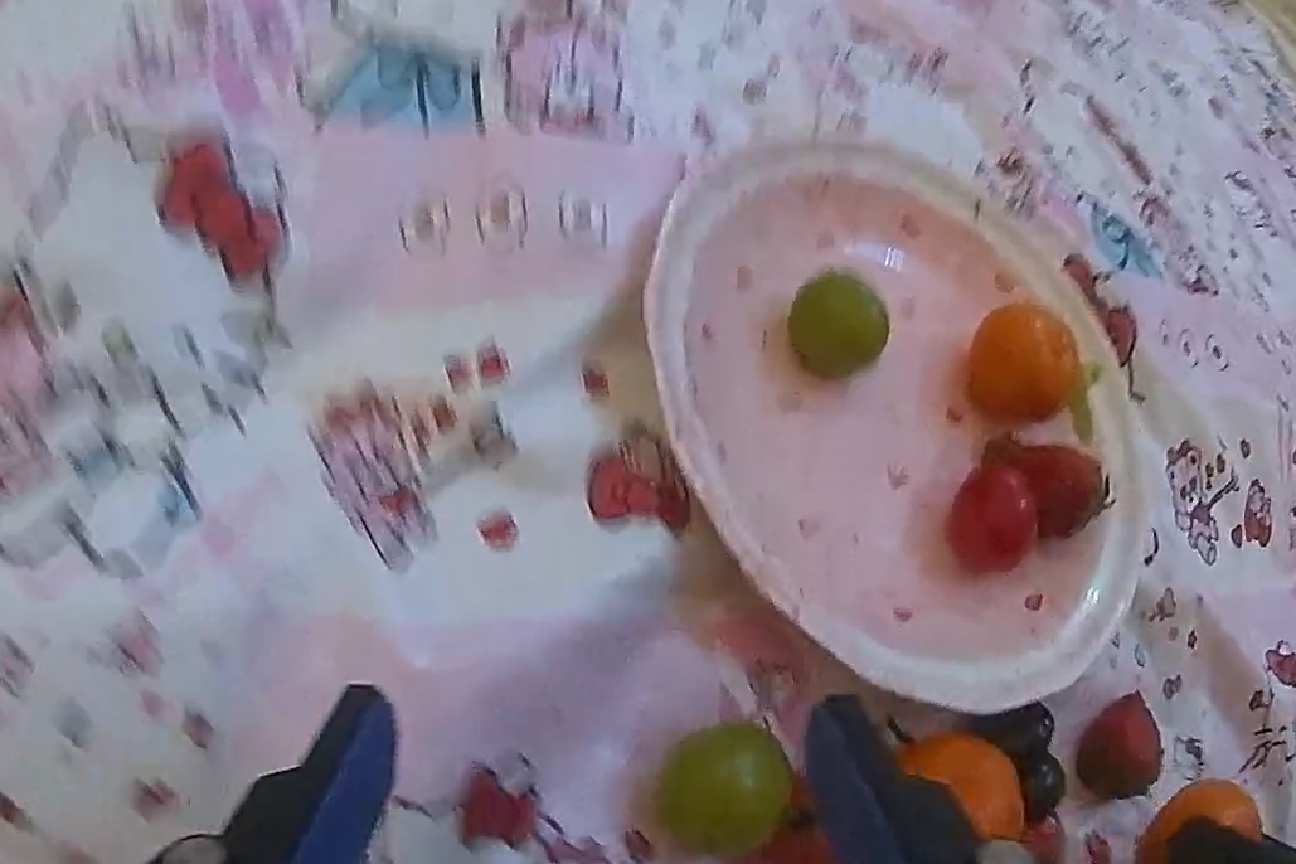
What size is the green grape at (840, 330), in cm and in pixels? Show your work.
Real size ≈ 3.1 cm
Endpoints: (813, 277), (860, 370)
Apparent size = √((860 − 813)² + (370 − 277)²) = 104 px
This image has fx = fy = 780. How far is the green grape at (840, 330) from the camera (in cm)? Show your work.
Distance = focal length × real size / apparent size = 780 × 3.1 / 104 = 23.2 cm
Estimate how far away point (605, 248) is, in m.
0.210
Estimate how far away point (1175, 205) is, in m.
0.316
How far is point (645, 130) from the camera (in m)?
0.226
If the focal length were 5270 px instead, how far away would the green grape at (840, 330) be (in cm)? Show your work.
Distance = focal length × real size / apparent size = 5270 × 3.1 / 104 = 157.1 cm
